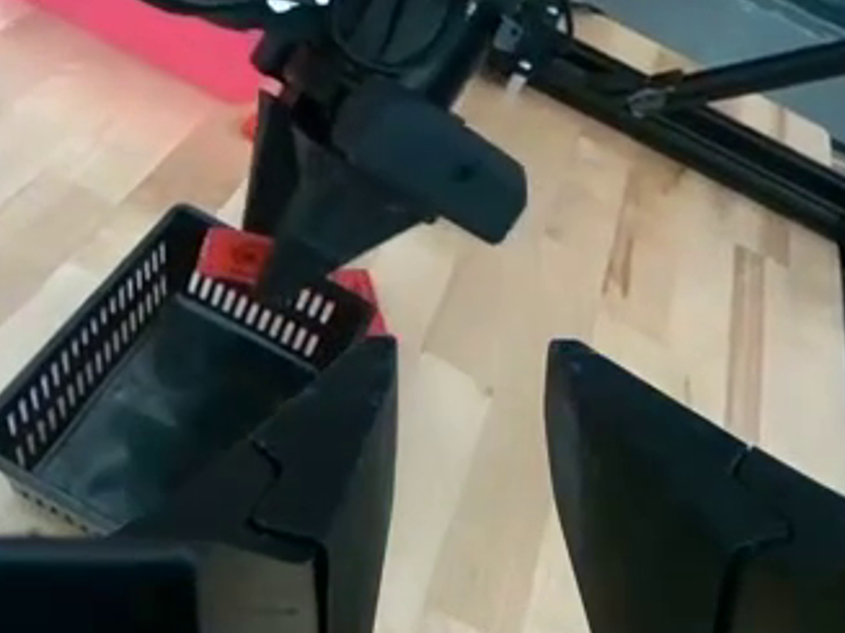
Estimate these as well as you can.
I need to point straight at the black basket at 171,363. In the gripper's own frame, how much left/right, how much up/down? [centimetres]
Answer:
Left by 12.1 cm, down by 15.2 cm.
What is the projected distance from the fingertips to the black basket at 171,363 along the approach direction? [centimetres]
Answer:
27.6 cm.
